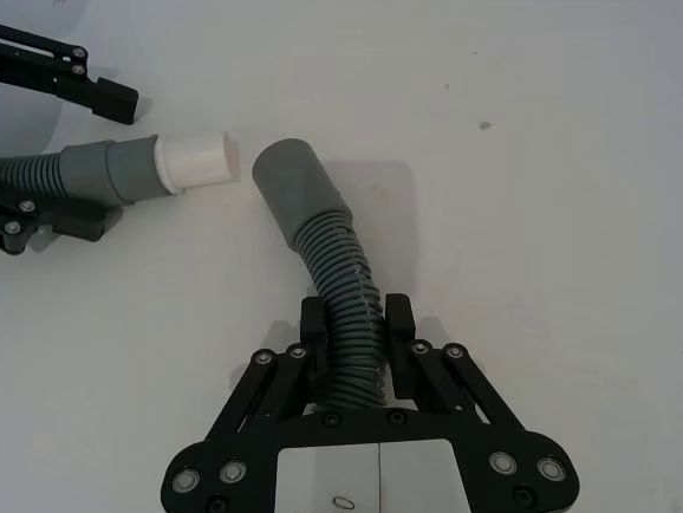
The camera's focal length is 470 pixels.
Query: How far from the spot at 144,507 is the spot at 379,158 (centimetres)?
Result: 14.8 centimetres
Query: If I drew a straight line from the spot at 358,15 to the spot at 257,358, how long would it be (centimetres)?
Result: 16.5 centimetres
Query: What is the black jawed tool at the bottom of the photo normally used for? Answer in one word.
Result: Gripping
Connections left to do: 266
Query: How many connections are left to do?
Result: 266 connections
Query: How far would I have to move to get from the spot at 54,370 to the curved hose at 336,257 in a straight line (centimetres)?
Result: 10.8 centimetres
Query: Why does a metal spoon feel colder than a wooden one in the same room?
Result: Metal conducts heat away from your hand faster than wood does.
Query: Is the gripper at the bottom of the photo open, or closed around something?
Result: Closed around something
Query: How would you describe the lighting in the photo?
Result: Dim, with soft shadows
